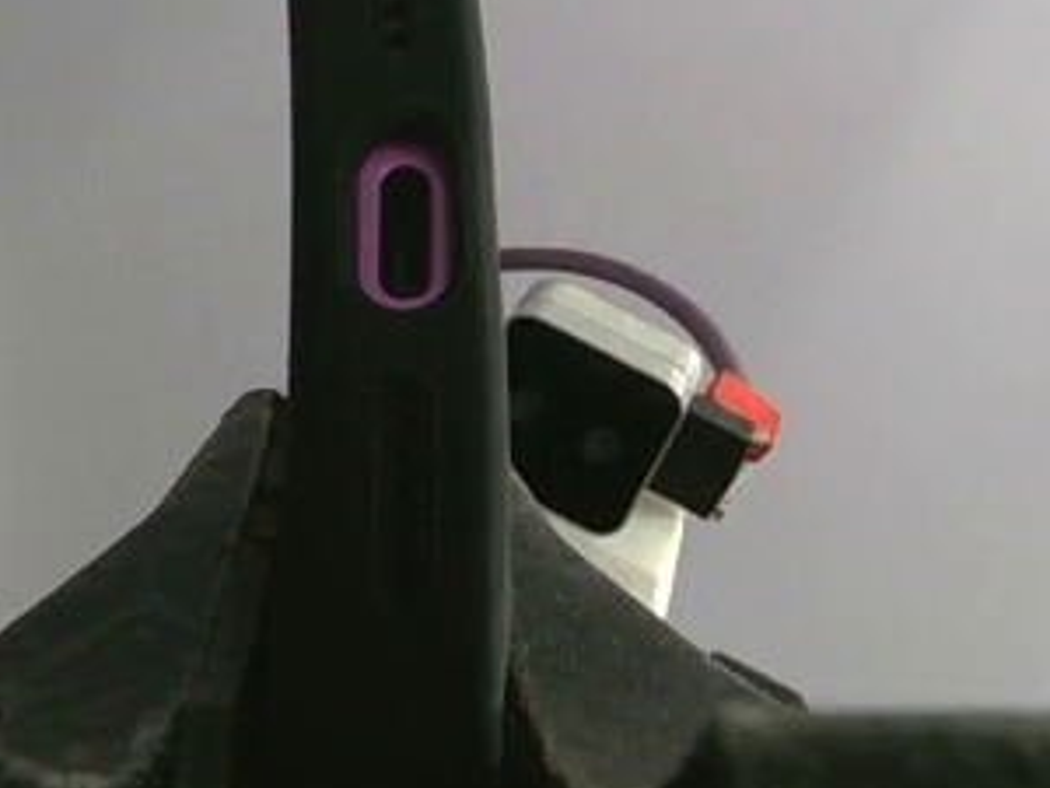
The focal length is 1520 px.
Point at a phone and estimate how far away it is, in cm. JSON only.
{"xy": [390, 548], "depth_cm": 9.0}
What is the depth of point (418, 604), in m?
0.09
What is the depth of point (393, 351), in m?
0.10
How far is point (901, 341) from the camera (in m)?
0.76
